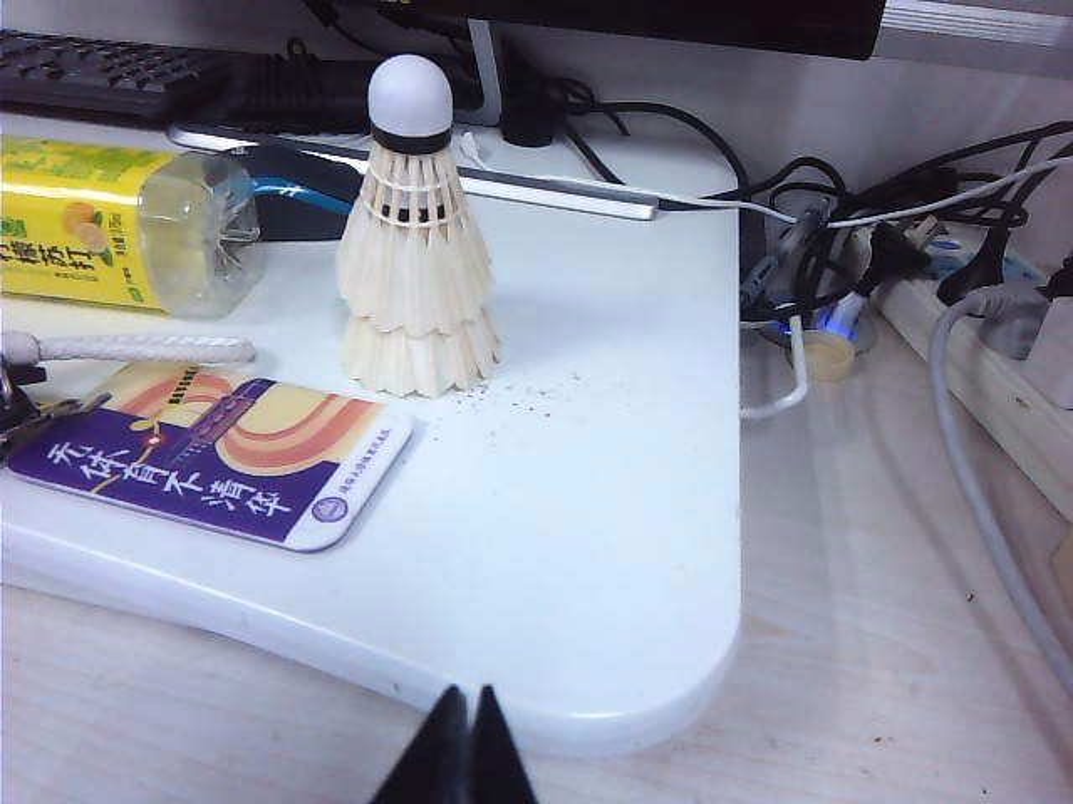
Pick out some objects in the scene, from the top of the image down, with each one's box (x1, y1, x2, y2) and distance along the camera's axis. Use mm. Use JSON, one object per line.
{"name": "black keyboard", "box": [0, 28, 245, 119], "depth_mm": 491}
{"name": "white feather shuttlecock", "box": [337, 55, 498, 395], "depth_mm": 262}
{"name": "black cable", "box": [590, 102, 749, 188], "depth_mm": 519}
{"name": "yellow labeled plastic bottle", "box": [0, 136, 262, 318], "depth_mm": 291}
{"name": "black cable", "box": [704, 156, 847, 201], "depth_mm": 526}
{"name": "black cable", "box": [793, 229, 837, 315], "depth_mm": 452}
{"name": "white power strip", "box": [875, 280, 1073, 523], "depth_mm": 351}
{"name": "white cord lanyard", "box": [0, 332, 257, 365], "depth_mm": 242}
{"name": "purple card", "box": [8, 363, 411, 551], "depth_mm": 240}

